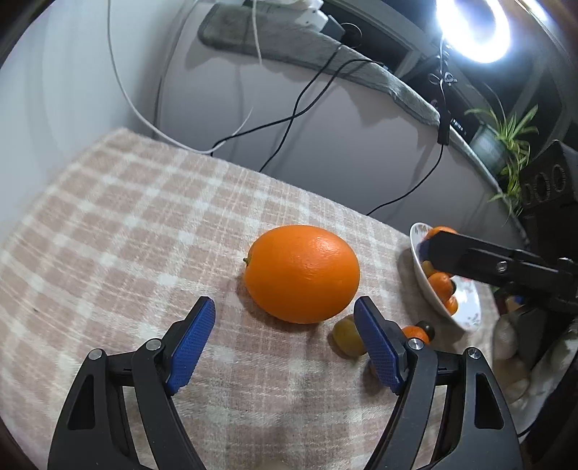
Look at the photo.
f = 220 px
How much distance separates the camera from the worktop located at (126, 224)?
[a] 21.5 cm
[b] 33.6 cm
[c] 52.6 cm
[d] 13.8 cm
[d] 13.8 cm
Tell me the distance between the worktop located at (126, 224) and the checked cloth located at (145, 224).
1.5 cm
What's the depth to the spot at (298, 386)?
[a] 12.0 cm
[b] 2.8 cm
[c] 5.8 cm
[a] 12.0 cm
